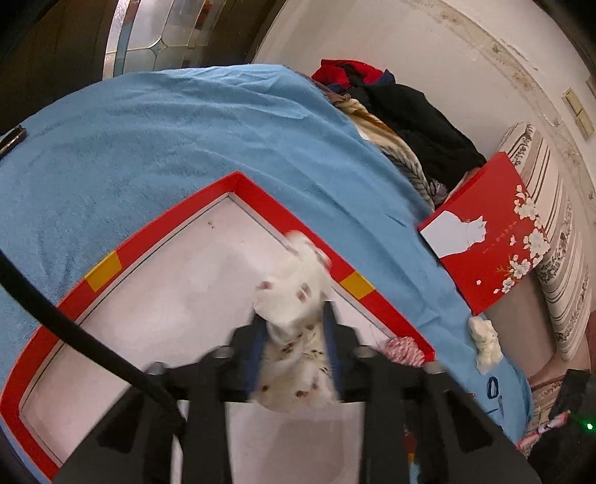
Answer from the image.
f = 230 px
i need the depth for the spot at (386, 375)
Roughly 6.4 cm.
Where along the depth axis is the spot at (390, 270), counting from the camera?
Roughly 25.7 cm.
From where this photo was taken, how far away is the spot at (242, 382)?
Roughly 6.8 cm.
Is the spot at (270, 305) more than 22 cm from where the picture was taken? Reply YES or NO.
NO.
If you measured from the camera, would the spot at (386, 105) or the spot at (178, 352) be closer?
The spot at (178, 352).
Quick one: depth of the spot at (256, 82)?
Roughly 32.7 cm.
